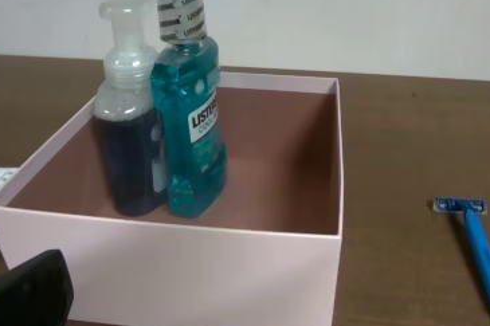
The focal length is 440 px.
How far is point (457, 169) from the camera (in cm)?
42.5
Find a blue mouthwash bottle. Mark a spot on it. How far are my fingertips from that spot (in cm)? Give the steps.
Where the fingertips would meet: pixel (278, 273), depth ≈ 9.5 cm
Blue mouthwash bottle: pixel (185, 73), depth ≈ 30.0 cm
Ahead = object depth − fingertip depth = 30.0 − 9.5 = 20.5 cm
Right of the fingertips ≈ -6.4 cm
Down from the fingertips ≈ -6.3 cm
Total distance = √(ahead² + right² + down²) = √(20.5² + (-6.4)² + (-6.3)²) = 22.4 cm
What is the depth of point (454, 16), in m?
0.58
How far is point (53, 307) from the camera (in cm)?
8.8
